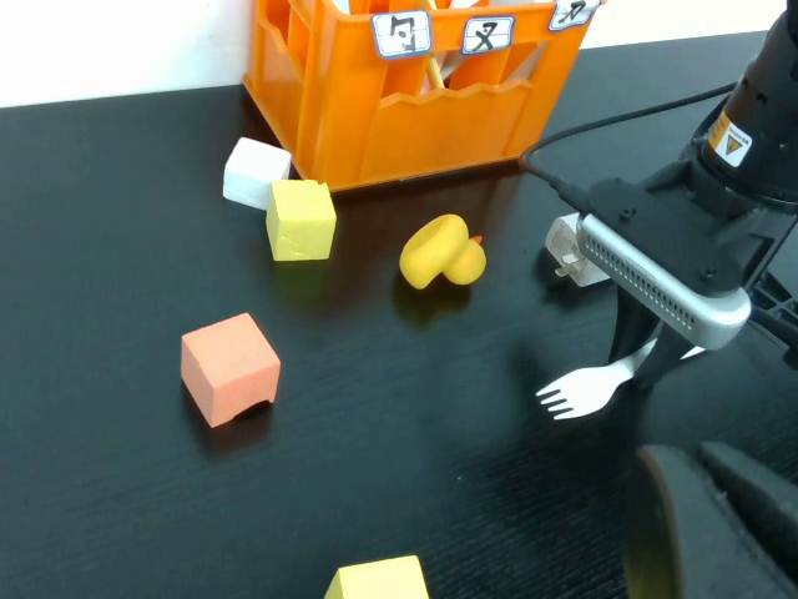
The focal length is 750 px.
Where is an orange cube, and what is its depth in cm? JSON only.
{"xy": [228, 361], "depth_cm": 37.1}
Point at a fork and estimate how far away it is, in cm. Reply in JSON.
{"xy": [586, 389], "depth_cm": 44.3}
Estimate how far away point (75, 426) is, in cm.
37.2
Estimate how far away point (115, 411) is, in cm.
38.1
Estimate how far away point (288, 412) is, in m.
0.402
